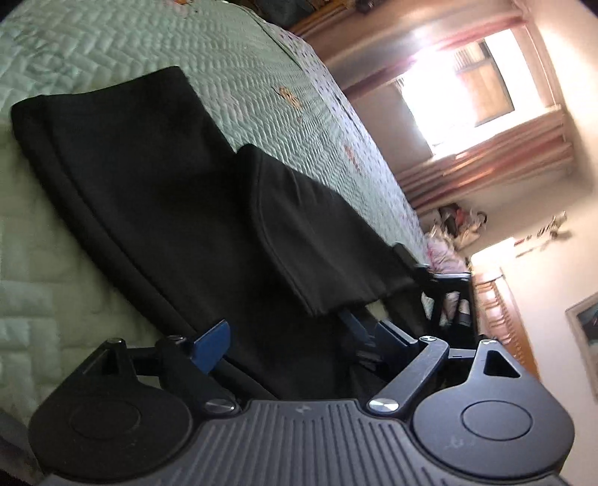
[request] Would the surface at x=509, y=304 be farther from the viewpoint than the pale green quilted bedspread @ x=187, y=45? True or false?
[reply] True
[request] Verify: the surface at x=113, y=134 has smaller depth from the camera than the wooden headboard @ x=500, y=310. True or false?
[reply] True
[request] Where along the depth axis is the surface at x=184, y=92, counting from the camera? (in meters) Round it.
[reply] 0.21m
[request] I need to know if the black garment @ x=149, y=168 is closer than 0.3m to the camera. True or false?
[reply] True
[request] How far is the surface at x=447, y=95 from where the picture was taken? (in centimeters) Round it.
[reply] 207cm
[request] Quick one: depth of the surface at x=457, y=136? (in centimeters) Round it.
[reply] 230cm
